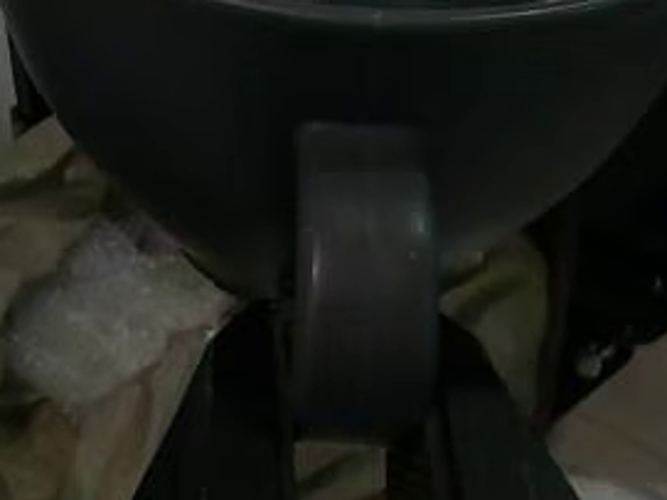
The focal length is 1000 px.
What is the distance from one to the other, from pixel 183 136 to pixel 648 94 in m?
0.051

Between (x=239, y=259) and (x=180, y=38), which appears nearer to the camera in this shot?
(x=180, y=38)

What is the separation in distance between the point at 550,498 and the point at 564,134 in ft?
0.122

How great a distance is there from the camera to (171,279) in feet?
2.723

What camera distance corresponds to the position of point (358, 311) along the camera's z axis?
0.079m

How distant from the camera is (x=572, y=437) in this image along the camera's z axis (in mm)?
1219

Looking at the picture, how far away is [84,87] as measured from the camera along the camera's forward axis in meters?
0.102

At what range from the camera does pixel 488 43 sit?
0.284 feet

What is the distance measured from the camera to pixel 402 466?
0.301 feet

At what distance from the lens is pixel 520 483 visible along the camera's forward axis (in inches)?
3.30

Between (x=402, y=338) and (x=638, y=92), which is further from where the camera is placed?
(x=638, y=92)

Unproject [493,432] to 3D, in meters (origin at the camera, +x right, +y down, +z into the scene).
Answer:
(0.013, 0.016, 0.089)

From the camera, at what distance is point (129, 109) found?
10.0 centimetres

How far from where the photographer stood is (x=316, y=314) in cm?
7.9

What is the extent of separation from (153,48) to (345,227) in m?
0.026

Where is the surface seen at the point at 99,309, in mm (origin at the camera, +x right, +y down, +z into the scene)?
(-191, 48, 801)

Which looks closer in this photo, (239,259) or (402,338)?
(402,338)

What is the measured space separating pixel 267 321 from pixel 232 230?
11 millimetres

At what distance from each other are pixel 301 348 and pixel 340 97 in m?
0.023

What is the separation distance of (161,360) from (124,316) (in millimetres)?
127

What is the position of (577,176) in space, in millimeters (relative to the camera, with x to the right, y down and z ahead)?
(27, -8, 116)
